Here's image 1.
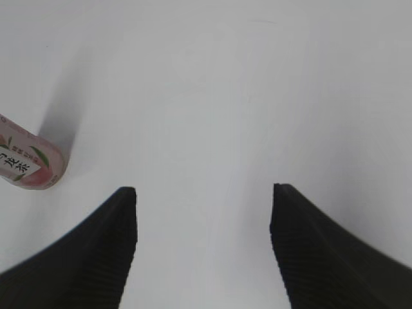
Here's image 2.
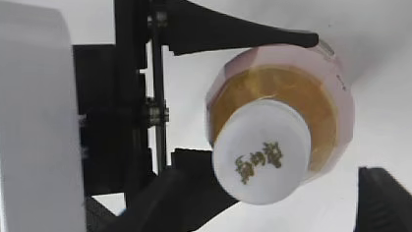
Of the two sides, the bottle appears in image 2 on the right.
